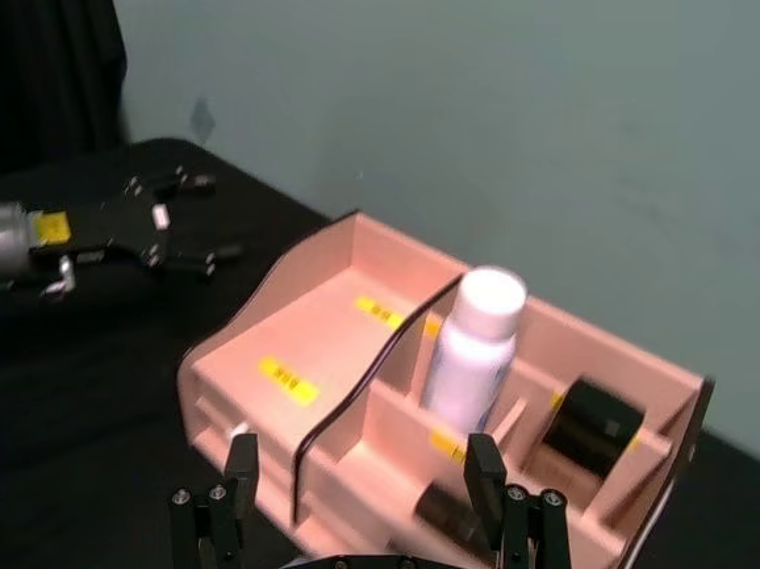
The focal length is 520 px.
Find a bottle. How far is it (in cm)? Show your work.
Location: (475, 344)
Edges: (440, 333), (510, 362)
Span in pixels = √((510 - 440)² + (362 - 333)²) = 76 px
Real span ≈ 4.1 cm
Depth = focal length × real span / span in pixels = 520 × 4.1 / 76 = 28.1 cm
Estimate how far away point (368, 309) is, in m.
0.420
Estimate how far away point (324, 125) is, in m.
0.647
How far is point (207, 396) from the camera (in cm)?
36.8
